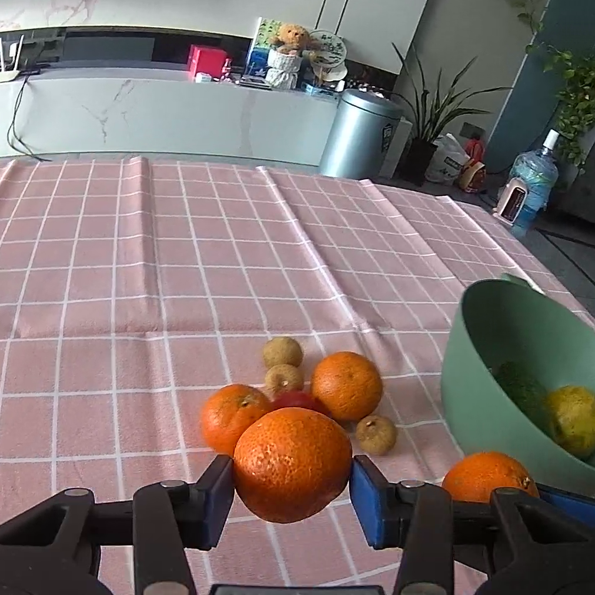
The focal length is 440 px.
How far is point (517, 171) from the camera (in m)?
2.149
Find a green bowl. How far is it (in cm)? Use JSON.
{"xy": [504, 320], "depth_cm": 36.2}
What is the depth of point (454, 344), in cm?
28.2
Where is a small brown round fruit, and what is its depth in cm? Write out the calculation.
Location: (377, 434)
Opposite edges: (362, 419), (391, 449)
Span in pixels = √((391 − 362)² + (449 − 419)²) = 42 px
Actual span ≈ 2.7 cm
Depth = focal length × actual span ÷ span in pixels = 440 × 2.7 ÷ 42 = 28.3 cm
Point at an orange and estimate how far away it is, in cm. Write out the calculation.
Location: (295, 455)
Opposite edges: (234, 465), (350, 465)
Span in pixels = 350 − 234 = 116 px
Actual span ≈ 3.8 cm
Depth = focal length × actual span ÷ span in pixels = 440 × 3.8 ÷ 116 = 14.4 cm
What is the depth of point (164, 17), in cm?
131.0
